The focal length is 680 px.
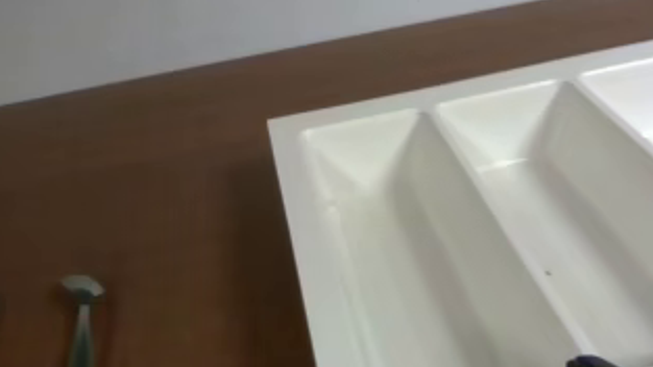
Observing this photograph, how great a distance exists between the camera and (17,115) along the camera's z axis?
23.00 inches

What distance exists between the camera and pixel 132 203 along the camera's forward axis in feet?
1.46

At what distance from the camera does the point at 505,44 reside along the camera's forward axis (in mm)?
565

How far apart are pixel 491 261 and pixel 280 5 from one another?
1.143 feet

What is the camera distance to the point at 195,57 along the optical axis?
608 millimetres

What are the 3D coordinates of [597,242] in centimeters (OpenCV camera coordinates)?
(13.6, 3.0, 36.5)

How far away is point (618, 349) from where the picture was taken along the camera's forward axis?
1.017 ft

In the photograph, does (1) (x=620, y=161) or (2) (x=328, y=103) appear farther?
(2) (x=328, y=103)

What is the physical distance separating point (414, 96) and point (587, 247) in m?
0.13

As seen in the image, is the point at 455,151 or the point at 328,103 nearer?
the point at 455,151

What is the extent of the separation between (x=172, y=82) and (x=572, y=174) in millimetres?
347

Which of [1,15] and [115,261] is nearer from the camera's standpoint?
[115,261]

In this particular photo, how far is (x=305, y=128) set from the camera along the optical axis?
16.05 inches

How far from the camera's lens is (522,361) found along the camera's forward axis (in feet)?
0.99

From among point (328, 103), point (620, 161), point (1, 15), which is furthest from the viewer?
point (1, 15)

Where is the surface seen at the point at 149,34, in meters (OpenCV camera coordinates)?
(-0.160, -0.134, 0.590)

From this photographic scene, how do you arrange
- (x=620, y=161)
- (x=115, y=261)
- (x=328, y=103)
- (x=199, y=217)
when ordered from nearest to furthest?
(x=620, y=161) < (x=115, y=261) < (x=199, y=217) < (x=328, y=103)

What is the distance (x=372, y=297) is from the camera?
1.164 feet

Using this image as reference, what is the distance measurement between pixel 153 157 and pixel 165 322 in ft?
0.57

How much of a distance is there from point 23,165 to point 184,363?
266 millimetres

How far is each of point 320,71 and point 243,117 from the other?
0.09 metres

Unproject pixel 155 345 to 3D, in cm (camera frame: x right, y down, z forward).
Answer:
(-8.7, 8.2, 33.8)

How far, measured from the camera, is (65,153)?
1.693ft
